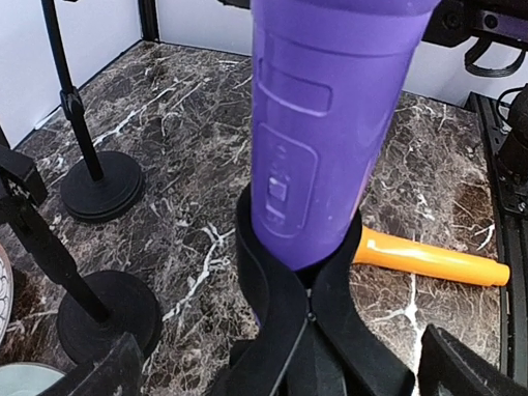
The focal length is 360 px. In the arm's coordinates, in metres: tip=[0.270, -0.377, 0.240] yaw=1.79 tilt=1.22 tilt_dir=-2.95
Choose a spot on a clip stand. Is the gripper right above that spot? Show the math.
Clip stand: at (1, 187)
Spot straight below the gripper: (280, 355)
Gap right in the image ≈ -0.133 m
Gap up in the image ≈ 0.064 m
Image right, in the arm's axes = (cos(yaw), sin(yaw)) = (cos(1.79), sin(1.79)) = (-0.217, 0.976)
Image up, in the arm's axes = (-sin(yaw), cos(yaw)) = (-0.976, -0.217)
Move = gap right × image right + gap up × image up = -0.133 × (-0.217, 0.976) + 0.064 × (-0.976, -0.217) = (-0.034, -0.144) m
New position = tip + move = (0.270, -0.377) + (-0.034, -0.144) = (0.236, -0.521) m
Distance to move = √((-0.034)² + (-0.144)²) = 0.148 m
Lined up (within 0.02 m)? 0.148 ≥ 0.02, so no
